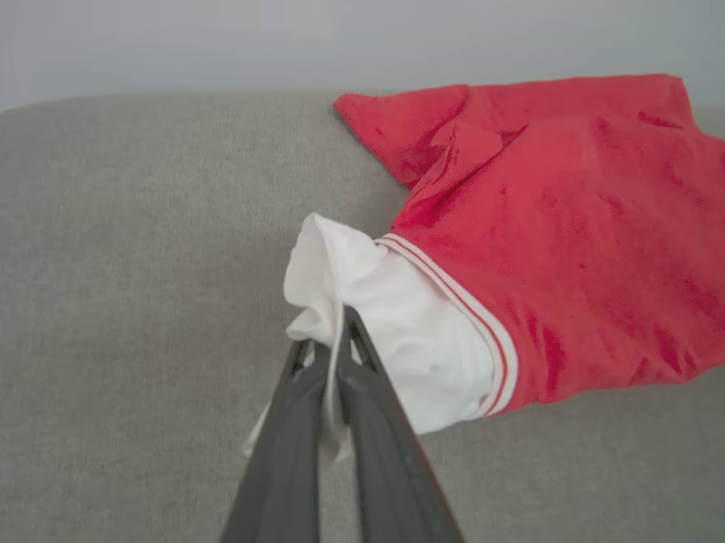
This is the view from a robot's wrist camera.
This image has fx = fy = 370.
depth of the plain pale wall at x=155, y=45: 343 mm.
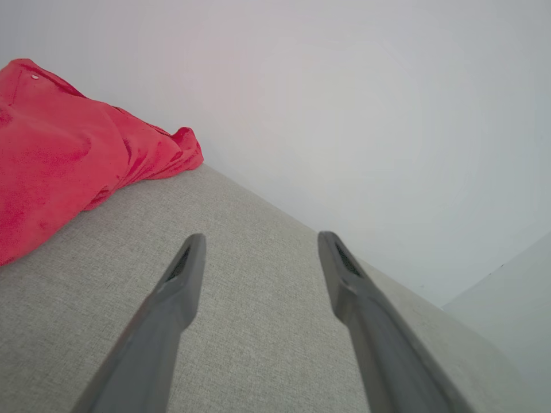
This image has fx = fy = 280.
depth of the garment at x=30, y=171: 203 mm.
